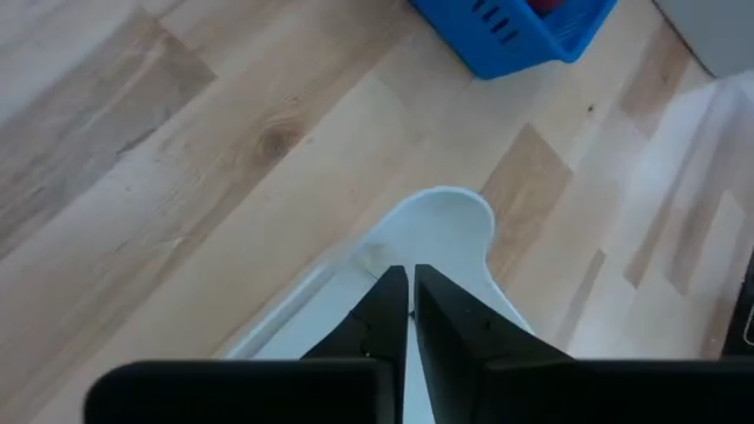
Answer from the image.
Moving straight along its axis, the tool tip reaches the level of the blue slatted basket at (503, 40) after 0.106 m.
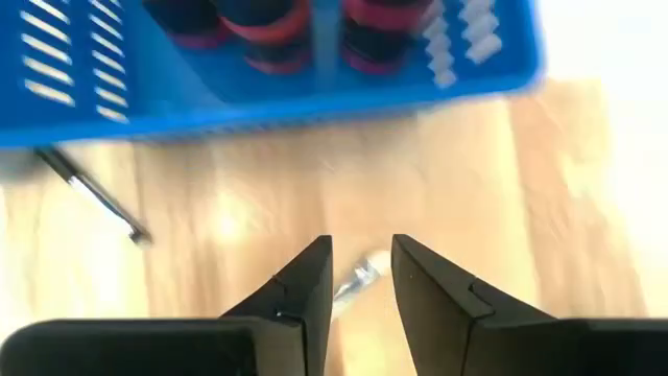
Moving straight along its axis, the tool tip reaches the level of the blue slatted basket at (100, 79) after 0.034 m.
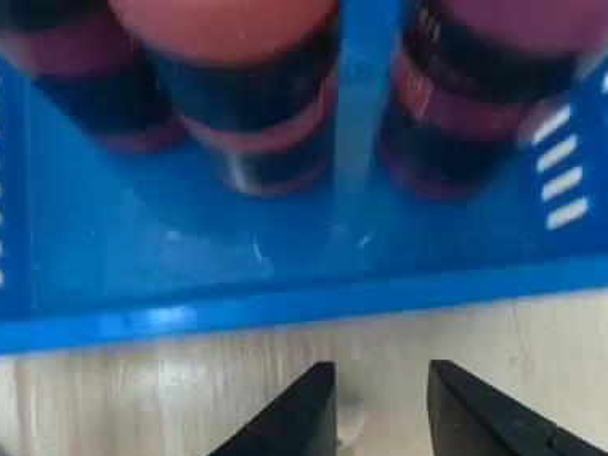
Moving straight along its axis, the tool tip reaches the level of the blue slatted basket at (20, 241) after 0.023 m.
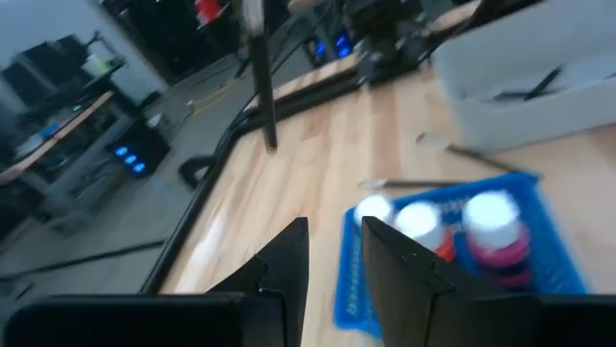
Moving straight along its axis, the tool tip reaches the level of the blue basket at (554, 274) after 0.065 m.
